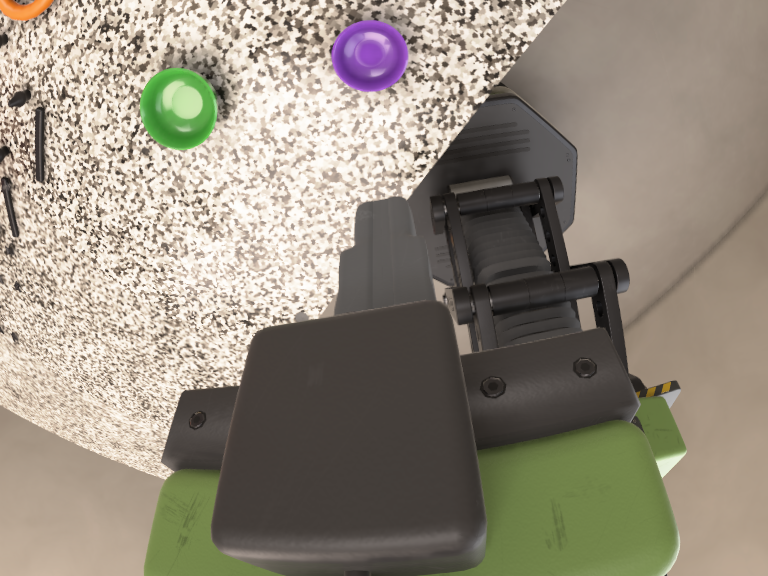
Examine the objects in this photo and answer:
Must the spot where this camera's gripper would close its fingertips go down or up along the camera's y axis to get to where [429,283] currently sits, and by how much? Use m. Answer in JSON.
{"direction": "down", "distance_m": 0.023}

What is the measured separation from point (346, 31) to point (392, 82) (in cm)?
5.2

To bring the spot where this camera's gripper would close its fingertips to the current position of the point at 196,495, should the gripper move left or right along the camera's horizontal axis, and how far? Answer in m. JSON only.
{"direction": "left", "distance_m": 0.037}

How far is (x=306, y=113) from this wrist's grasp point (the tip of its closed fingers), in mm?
203

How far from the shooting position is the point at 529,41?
0.862 ft

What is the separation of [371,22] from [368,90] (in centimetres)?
5.3

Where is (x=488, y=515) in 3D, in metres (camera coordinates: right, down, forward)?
(0.015, 0.033, 0.050)

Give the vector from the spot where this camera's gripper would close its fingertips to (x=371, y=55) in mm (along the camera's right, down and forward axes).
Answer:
(-11, -155, 112)

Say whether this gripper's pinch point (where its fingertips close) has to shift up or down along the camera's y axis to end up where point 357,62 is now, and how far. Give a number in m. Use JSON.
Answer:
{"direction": "up", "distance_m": 0.151}

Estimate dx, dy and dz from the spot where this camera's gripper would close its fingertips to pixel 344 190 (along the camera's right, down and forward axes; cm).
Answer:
(-3.8, -6.6, 19.9)

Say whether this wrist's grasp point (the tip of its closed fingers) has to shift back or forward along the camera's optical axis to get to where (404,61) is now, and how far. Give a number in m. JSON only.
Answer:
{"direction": "forward", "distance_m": 0.101}

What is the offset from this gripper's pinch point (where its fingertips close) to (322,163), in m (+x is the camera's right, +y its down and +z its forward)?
(-0.056, -0.087, 0.180)

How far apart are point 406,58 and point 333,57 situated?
53mm

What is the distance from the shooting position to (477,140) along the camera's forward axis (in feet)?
2.710

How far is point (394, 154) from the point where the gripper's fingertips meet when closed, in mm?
200

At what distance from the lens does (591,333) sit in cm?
7.0

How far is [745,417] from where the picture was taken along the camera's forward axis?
3.179ft

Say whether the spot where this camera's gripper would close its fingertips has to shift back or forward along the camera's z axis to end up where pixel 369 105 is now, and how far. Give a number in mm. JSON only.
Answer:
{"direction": "forward", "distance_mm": 146}

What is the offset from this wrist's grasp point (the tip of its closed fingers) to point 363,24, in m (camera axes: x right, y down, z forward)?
(-0.016, -0.163, 0.081)

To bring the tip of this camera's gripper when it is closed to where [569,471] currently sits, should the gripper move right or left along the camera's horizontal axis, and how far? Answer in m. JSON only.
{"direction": "right", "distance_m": 0.027}
